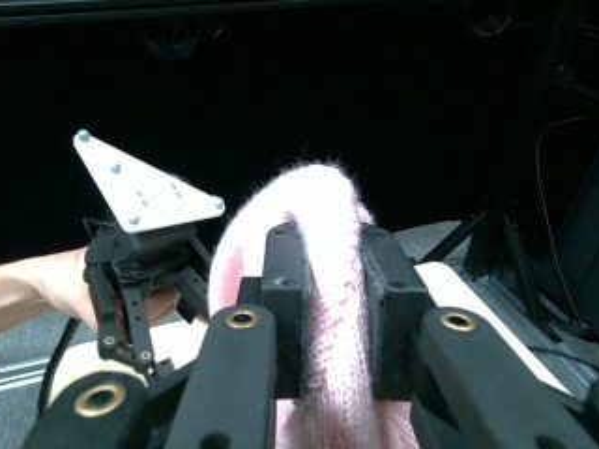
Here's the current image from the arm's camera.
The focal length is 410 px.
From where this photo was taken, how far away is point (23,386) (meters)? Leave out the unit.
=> 1.188
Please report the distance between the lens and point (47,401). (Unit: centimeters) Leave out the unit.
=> 48.8
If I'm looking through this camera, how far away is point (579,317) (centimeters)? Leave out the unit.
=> 137.9
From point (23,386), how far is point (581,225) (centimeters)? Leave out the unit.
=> 178.0
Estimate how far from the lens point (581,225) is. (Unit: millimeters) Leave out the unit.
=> 1291
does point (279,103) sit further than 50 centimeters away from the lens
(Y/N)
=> Y
